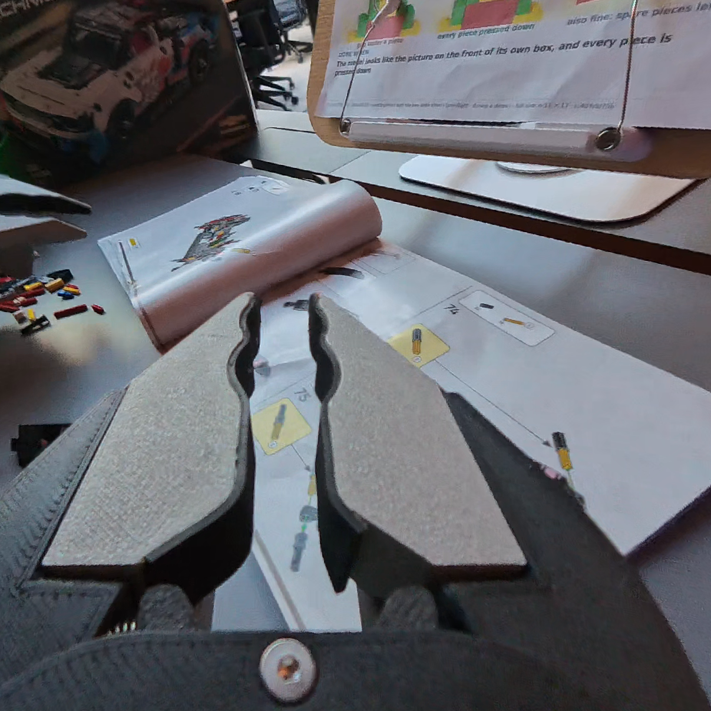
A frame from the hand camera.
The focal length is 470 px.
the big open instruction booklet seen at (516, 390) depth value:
24.5 cm.
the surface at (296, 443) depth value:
23.9 cm.
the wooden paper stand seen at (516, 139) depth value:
29.5 cm.
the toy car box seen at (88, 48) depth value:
60.5 cm.
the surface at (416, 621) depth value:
6.0 cm.
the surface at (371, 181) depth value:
48.6 cm.
